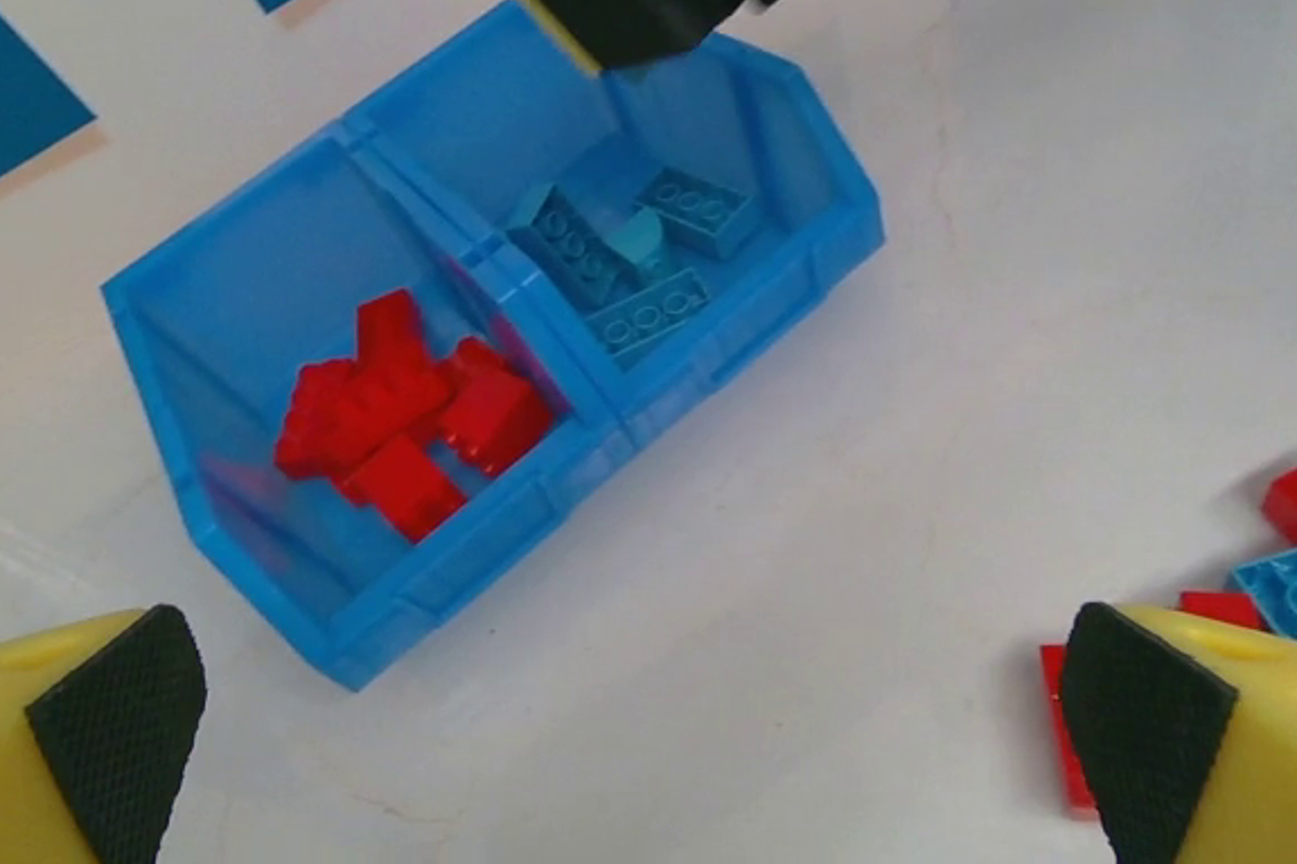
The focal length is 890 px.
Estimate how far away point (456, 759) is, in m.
0.35
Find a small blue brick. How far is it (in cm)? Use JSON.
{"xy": [709, 219], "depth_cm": 46.0}
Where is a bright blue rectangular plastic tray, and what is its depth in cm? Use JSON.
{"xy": [398, 197], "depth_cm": 41.4}
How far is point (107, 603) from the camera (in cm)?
46.8
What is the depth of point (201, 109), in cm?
58.8
